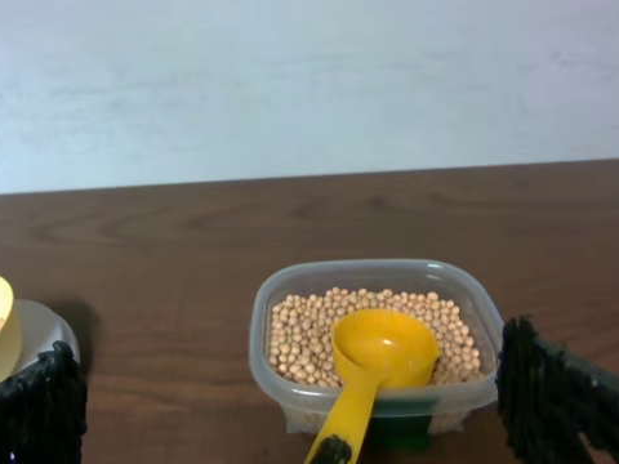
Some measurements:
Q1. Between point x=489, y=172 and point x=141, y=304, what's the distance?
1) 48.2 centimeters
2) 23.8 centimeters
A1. 1

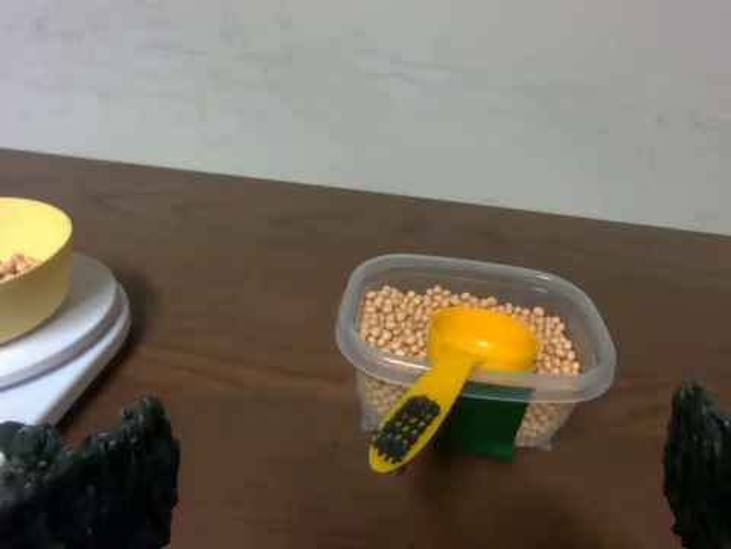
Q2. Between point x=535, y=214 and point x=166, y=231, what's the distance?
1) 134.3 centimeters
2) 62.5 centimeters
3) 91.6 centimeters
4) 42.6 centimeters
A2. 4

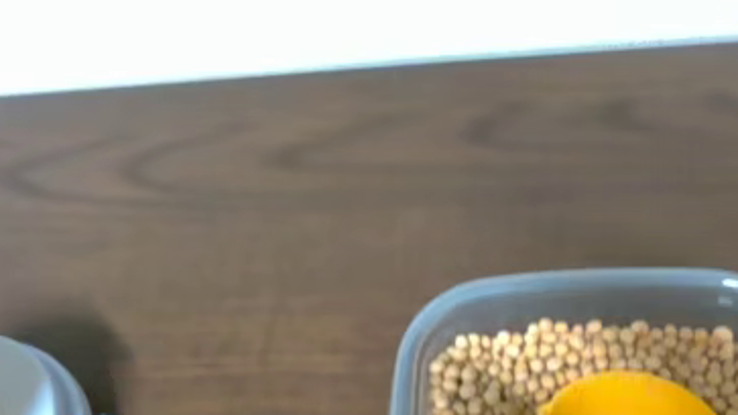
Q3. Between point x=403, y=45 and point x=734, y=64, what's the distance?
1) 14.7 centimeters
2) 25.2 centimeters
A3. 2

